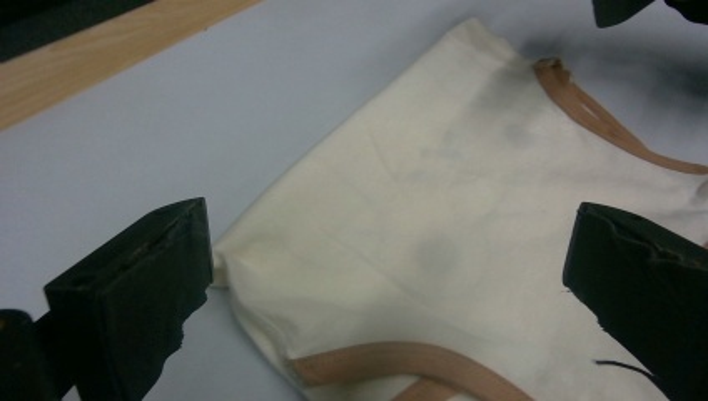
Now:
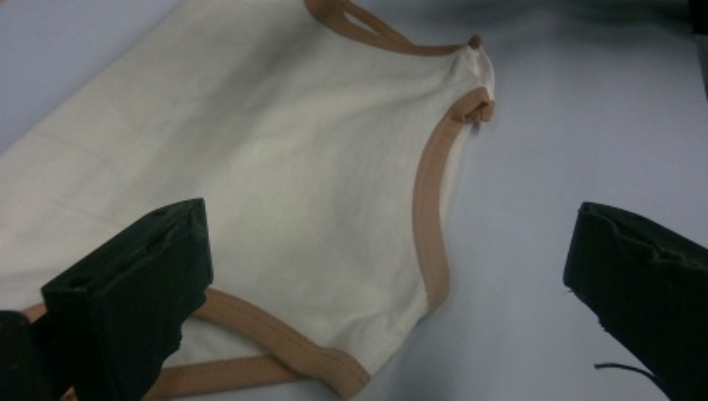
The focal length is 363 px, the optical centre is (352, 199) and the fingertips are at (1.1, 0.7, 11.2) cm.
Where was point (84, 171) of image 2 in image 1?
[349, 205]
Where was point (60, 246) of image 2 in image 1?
[335, 280]
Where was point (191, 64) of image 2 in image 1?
[436, 116]
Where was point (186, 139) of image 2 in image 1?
[440, 197]
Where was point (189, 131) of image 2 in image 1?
[442, 188]
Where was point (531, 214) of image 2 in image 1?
out of view
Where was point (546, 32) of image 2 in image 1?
out of view
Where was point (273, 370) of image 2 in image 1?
out of view
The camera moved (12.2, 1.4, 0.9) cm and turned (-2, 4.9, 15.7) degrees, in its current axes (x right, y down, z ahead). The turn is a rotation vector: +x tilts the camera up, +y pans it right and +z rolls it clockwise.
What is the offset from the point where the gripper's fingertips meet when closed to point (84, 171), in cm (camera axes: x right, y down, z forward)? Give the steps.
In image 1: (349, 205)
Lens distortion: small
With the camera's turn undone = (349, 205) rotated by (2, -4.9, -15.7) degrees = (318, 197)
Shift in x = 318 - 84 = 234 px
Pixels from centre = 318 - 352 = -34 px
Depth = (focal length · move right - pixels from centre · move ahead) / shift = (363 · 12.2 - (-34) · 0.9) / 234 = (4428.6 - (-30.6)) / 234 = 4459.2 / 234 = 19.1 cm
Right of the camera ≈ -14.3 cm
Down from the camera ≈ -1.5 cm
From the fingertips = (right, down, depth) - fingertips = (-14.3, -1.5, 19.1) - (1.1, 0.7, 11.2) = (-15.4, -2.2, 7.9) cm
If I closed now, would that point be between the fingertips? no
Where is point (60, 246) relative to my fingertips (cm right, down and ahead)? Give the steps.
In image 1: (335, 280)
Lens distortion: small
With the camera's turn undone = (335, 280) rotated by (2, -4.9, -15.7) degrees = (325, 273)
Shift in x = 325 - 60 = 265 px
Pixels from centre = 325 - 352 = -27 px
Depth = (focal length · move right - pixels from centre · move ahead) / shift = (363 · 12.2 - (-27) · 0.9) / 265 = (4428.6 - (-24.3)) / 265 = 4452.9 / 265 = 16.8 cm
Right of the camera ≈ -13.7 cm
Down from the camera ≈ 2.2 cm
From the fingertips = (right, down, depth) - fingertips = (-13.7, 2.2, 16.8) - (1.1, 0.7, 11.2) = (-14.8, 1.5, 5.6) cm
If I closed now, would that point be between the fingertips? no
